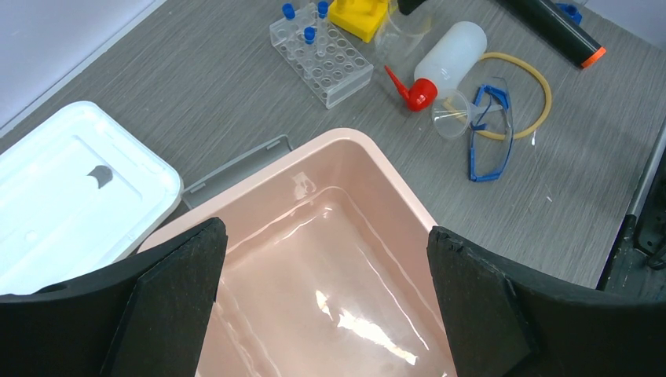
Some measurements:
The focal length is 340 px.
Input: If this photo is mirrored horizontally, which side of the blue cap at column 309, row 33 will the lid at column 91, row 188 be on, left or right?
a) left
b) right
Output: b) right
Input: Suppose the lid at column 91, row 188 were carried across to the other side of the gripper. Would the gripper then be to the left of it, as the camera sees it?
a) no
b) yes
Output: b) yes
